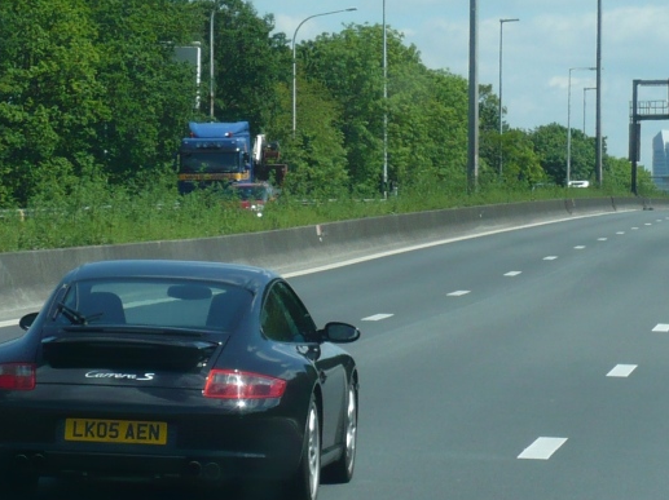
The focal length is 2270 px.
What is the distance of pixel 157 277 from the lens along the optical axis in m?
11.4

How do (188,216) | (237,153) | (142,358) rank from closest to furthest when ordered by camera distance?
(142,358), (188,216), (237,153)

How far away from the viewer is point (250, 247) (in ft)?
135

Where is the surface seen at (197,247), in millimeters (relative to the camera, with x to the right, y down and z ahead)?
(-2250, -44, 37268)

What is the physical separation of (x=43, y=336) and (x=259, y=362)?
41.9 inches

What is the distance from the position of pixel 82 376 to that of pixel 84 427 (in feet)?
0.79

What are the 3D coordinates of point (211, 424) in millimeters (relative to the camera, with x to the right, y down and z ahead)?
(-577, 820, 10636)

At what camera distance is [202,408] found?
10630 mm

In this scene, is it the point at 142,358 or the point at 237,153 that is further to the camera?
the point at 237,153

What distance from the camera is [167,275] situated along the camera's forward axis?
11434 millimetres

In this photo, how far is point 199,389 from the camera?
10.7m

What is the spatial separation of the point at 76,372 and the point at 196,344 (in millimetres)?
582

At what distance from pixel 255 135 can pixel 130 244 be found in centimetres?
4152

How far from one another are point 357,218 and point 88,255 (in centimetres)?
2040

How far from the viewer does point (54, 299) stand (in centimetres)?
1128

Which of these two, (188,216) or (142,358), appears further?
(188,216)

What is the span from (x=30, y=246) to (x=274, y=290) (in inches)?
873

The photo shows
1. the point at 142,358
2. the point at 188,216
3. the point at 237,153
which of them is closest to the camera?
the point at 142,358

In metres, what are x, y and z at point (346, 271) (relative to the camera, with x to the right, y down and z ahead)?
(0.22, 0.41, 42.63)

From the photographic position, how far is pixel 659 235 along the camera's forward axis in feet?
213

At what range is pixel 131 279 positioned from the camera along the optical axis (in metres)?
11.4

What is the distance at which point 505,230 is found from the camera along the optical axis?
6826 cm
